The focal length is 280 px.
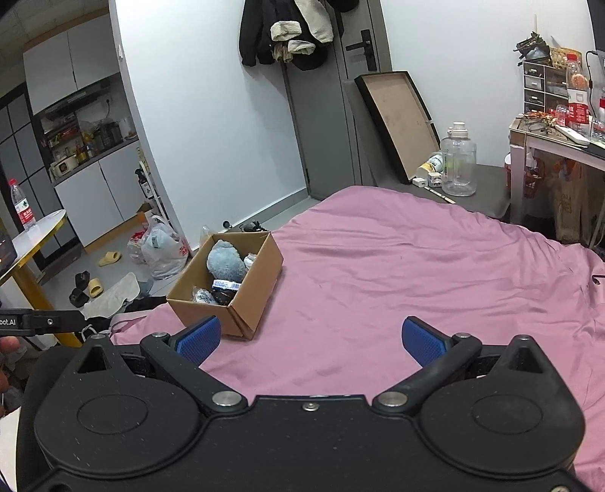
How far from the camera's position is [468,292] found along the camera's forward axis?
1.435ft

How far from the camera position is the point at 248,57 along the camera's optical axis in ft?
4.228

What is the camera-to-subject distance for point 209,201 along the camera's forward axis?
1531 mm

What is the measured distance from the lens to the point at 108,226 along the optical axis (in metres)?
2.099

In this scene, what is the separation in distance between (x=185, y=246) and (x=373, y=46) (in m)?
1.457

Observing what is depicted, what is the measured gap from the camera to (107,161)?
6.262 ft

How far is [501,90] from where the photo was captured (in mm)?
747

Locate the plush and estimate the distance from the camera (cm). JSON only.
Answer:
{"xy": [225, 263], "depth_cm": 55.2}

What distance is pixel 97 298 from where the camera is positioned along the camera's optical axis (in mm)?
1411

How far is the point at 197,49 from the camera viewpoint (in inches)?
44.42

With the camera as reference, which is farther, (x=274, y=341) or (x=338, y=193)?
(x=338, y=193)

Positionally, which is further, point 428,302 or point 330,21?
point 330,21

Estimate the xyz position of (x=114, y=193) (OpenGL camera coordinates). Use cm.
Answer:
(-176.6, 51.2, -204.9)

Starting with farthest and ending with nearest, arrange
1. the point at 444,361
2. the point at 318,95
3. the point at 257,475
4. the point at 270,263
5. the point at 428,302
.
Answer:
1. the point at 318,95
2. the point at 270,263
3. the point at 428,302
4. the point at 444,361
5. the point at 257,475

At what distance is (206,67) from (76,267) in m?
1.995

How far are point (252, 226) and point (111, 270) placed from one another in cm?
117.3

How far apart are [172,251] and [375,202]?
1.168 meters

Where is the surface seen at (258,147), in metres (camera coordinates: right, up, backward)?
(-0.325, 0.626, -1.615)
